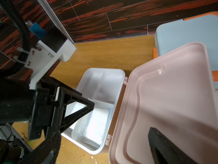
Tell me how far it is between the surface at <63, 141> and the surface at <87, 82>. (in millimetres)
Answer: About 245 millimetres apart.
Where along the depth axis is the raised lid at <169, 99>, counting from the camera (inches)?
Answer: The camera is 6.7 inches from the raised lid at <169, 99>.
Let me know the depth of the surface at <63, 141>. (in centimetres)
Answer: Its depth is about 35.9 centimetres.
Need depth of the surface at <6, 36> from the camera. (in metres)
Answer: Somewhere near 0.510 metres.
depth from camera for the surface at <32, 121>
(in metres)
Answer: Looks like 0.118 metres.
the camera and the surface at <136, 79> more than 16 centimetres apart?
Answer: Yes.
